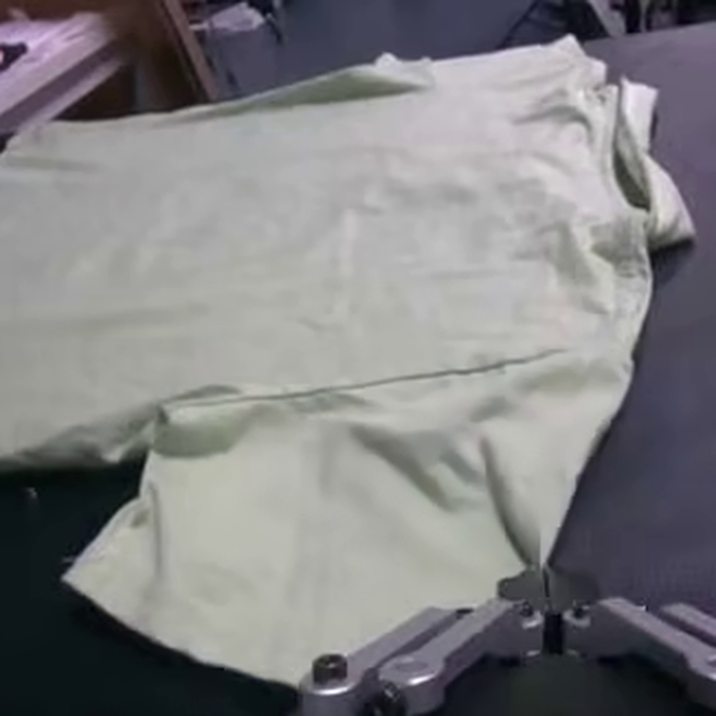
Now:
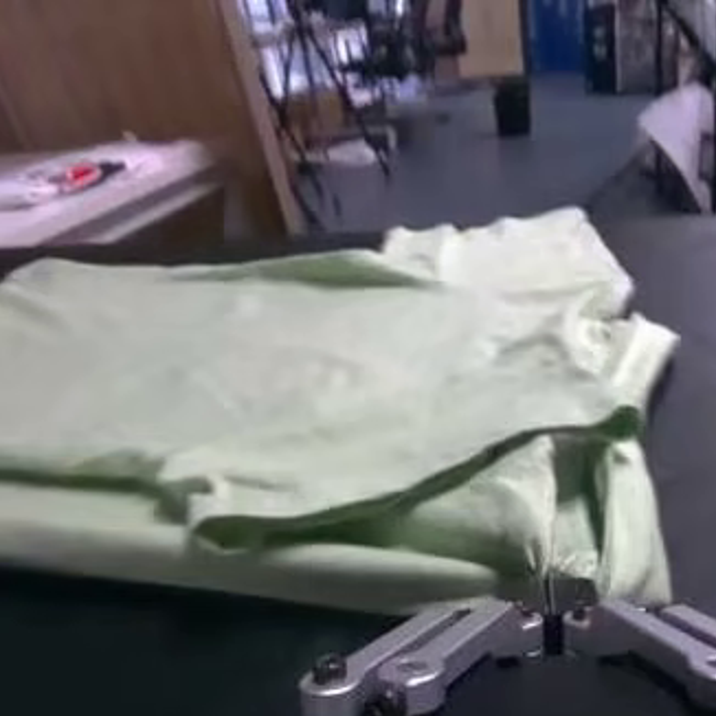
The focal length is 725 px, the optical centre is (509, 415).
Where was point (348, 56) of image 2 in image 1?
out of view
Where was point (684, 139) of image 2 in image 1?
out of view
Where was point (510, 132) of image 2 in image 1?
out of view
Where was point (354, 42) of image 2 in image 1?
out of view
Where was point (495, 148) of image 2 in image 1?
out of view
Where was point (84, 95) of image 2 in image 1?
out of view
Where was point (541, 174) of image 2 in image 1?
[443, 18]
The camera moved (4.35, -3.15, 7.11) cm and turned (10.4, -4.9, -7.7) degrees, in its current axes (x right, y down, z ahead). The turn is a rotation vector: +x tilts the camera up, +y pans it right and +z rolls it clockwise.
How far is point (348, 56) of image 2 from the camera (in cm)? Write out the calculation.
Match in image 1: out of view, so can't triangulate
Estimated depth: about 583.4 cm
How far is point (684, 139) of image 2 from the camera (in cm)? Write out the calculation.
Match in image 1: out of view, so can't triangulate
Estimated depth: about 304.8 cm
